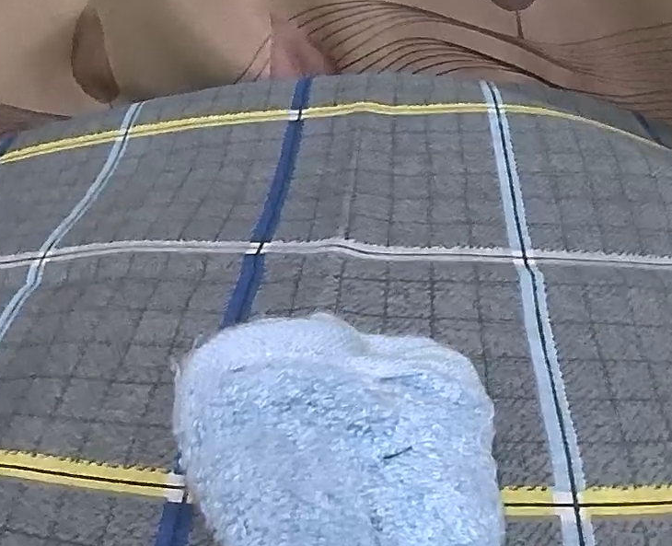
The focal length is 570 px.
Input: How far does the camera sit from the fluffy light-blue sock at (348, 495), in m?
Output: 0.089 metres
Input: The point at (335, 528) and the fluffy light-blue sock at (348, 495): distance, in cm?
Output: 0.7 centimetres
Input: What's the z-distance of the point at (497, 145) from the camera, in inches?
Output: 10.6 inches
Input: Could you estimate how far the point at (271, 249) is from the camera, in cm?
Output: 22.9 centimetres
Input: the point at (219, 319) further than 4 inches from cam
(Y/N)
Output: Y
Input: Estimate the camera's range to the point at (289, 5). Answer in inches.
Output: 13.0 inches
